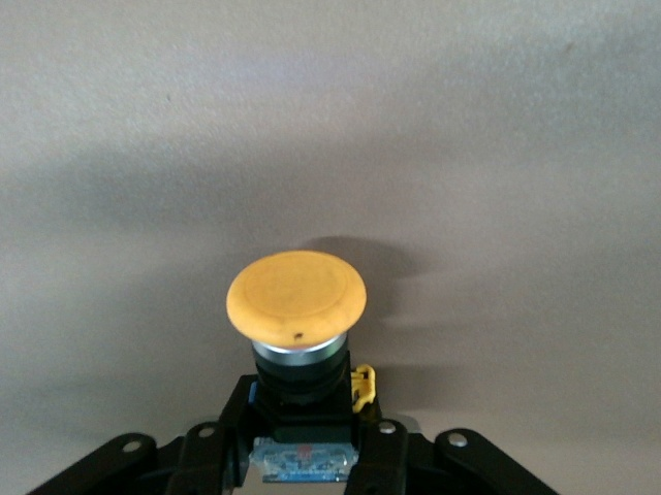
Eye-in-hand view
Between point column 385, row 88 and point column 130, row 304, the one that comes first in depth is point column 385, row 88.
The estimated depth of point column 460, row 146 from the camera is 5.0 inches.
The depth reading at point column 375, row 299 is 5.8 inches.
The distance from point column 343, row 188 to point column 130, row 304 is 3.9 inches.
